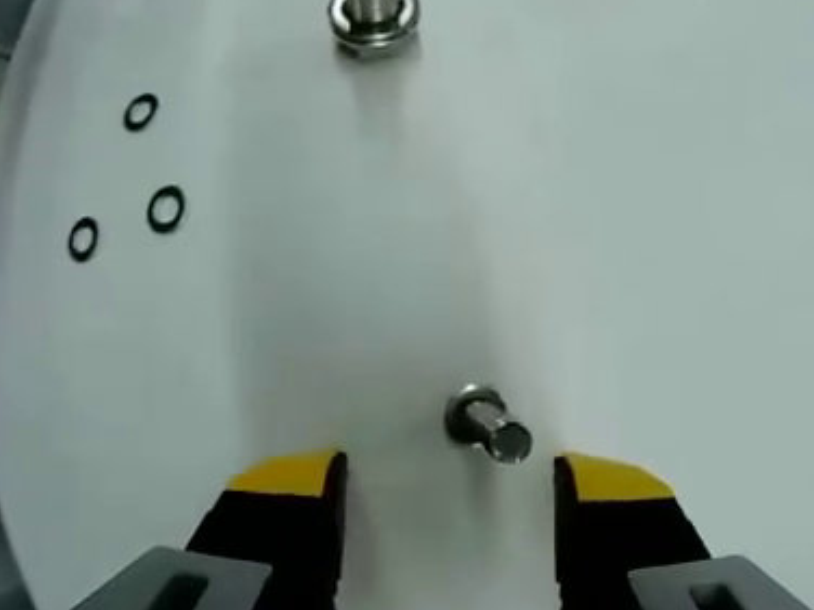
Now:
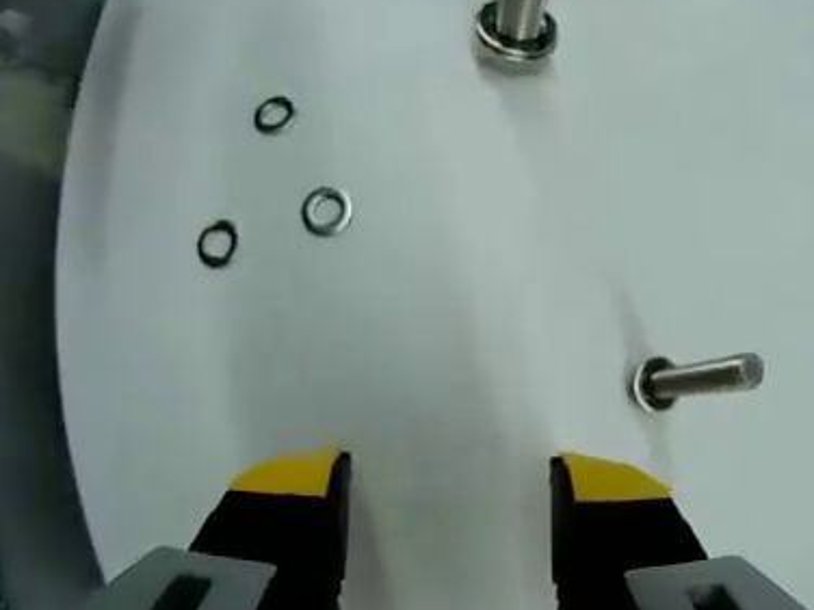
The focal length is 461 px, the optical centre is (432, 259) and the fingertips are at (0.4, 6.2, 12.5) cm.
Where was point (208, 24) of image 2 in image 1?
[108, 21]
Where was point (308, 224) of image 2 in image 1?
[152, 222]
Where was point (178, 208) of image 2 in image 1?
[57, 205]
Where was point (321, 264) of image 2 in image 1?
[166, 261]
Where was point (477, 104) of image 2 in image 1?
[327, 95]
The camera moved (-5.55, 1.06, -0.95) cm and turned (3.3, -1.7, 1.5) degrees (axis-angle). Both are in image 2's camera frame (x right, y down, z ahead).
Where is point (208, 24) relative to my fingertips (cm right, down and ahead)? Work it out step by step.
Match in image 1: (108, 21)
Lens distortion: too large to triangulate
Estimated depth ≈ 20.1 cm
Right of the camera ≈ -11.9 cm
Down from the camera ≈ -12.5 cm
Offset = (right, down, depth) - fingertips = (-11.9, -12.5, 20.1) - (0.4, 6.2, 12.5) = (-12.3, -18.7, 7.6) cm
Is that point where the fingertips would close? no
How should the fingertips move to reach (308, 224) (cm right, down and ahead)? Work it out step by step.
Match in image 1: (152, 222)
Lens distortion: too large to triangulate
Estimated depth ≈ 16.5 cm
Right of the camera ≈ -4.6 cm
Down from the camera ≈ -1.3 cm
Offset = (right, down, depth) - fingertips = (-4.6, -1.3, 16.5) - (0.4, 6.2, 12.5) = (-5.0, -7.5, 4.0) cm
Is that point where the fingertips would close? no
